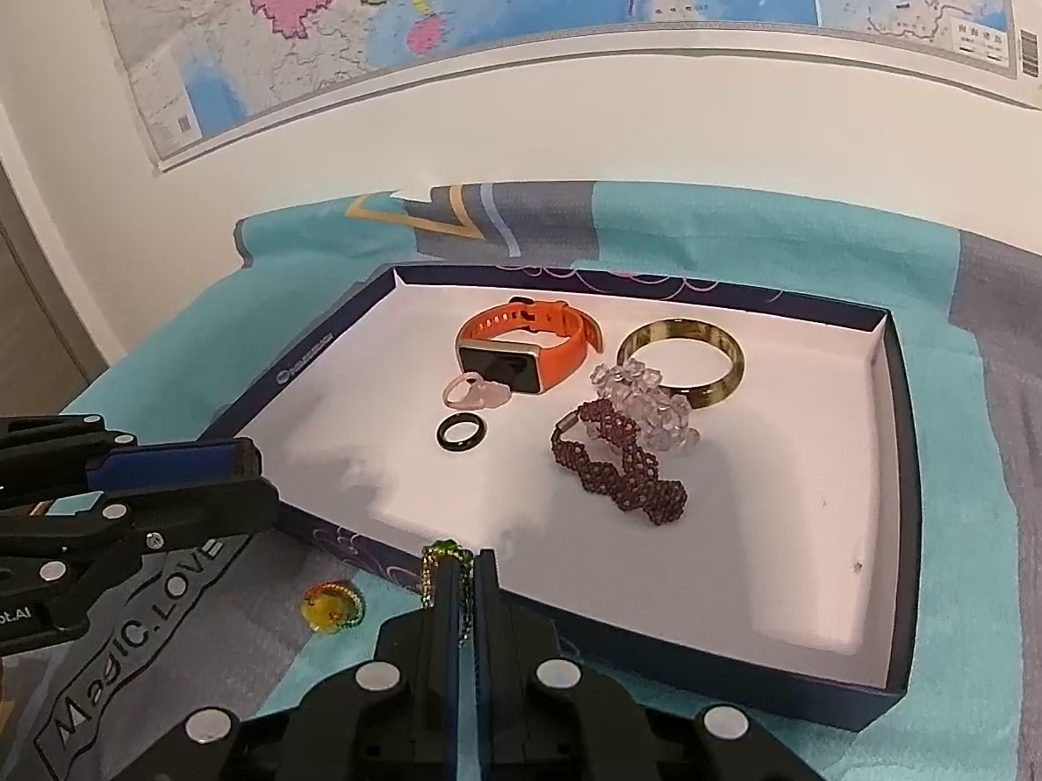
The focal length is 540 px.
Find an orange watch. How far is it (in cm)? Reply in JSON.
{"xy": [528, 368], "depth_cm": 24.3}
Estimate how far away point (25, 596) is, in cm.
8.6
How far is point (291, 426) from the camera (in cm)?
28.2
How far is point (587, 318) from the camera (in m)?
0.258
